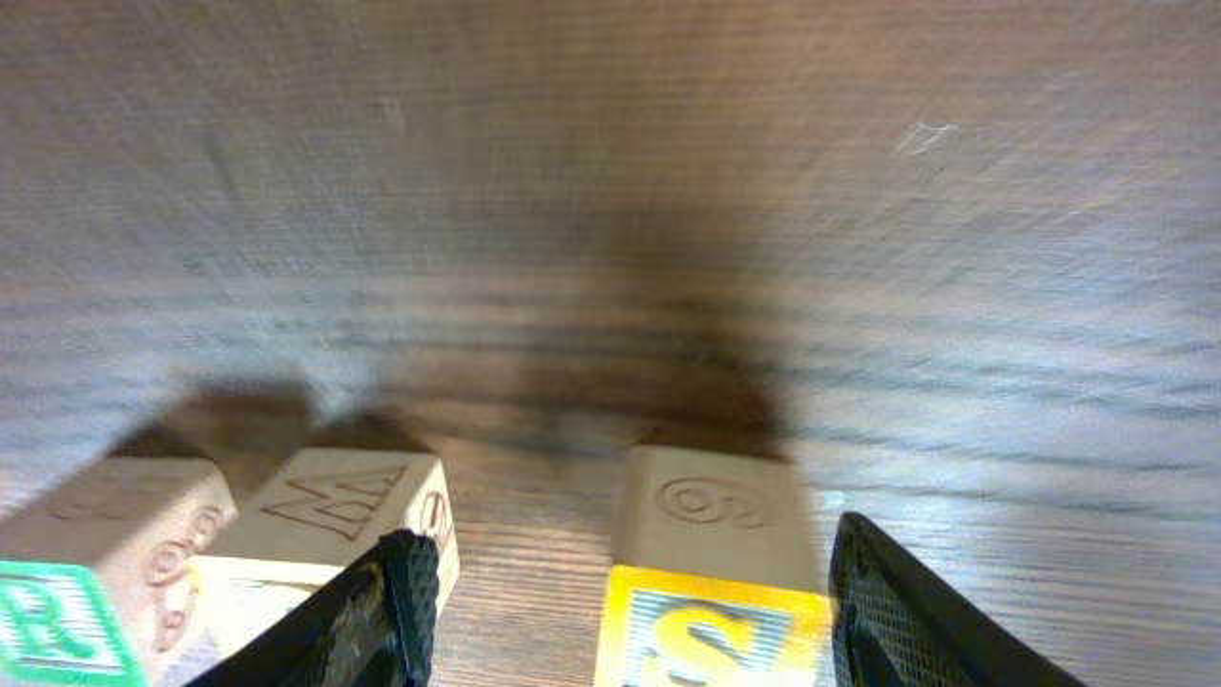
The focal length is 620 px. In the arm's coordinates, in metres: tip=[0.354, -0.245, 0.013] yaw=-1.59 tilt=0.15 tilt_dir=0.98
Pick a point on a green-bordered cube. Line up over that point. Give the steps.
Green-bordered cube: pixel (65, 647)
Going straight down, the gripper lands at: (605, 563)
Gap right in the image ≈ -0.096 m
Gap up in the image ≈ -0.026 m
Image right, in the arm's axes = (cos(yaw), sin(yaw)) = (cos(-1.59), sin(-1.59)) = (-0.019, -1.000)
Image up, in the arm's axes = (-sin(yaw), cos(yaw)) = (1.000, -0.019)
Move = gap right × image right + gap up × image up = -0.096 × (-0.019, -1.000) + (-0.026) × (1.000, -0.019) = (-0.024, 0.096) m
New position = tip + move = (0.354, -0.245) + (-0.024, 0.096) = (0.330, -0.149) m
Distance to move = √((-0.024)² + 0.096²) = 0.099 m
Already lined up (within 0.02 m)? 0.099 ≥ 0.02, so no
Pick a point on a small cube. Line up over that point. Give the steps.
Small cube: pixel (346, 495)
Going straight down, the gripper lands at: (605, 563)
Gap right in the image ≈ -0.047 m
Gap up in the image ≈ 0.001 m
Image right, in the arm's axes = (cos(yaw), sin(yaw)) = (cos(-1.59), sin(-1.59)) = (-0.019, -1.000)
Image up, in the arm's axes = (-sin(yaw), cos(yaw)) = (1.000, -0.019)
Move = gap right × image right + gap up × image up = -0.047 × (-0.019, -1.000) + 0.001 × (1.000, -0.019) = (0.002, 0.047) m
New position = tip + move = (0.354, -0.245) + (0.002, 0.047) = (0.356, -0.198) m
Distance to move = √(0.002² + 0.047²) = 0.047 m
Already lined up (within 0.02 m)? 0.047 ≥ 0.02, so no
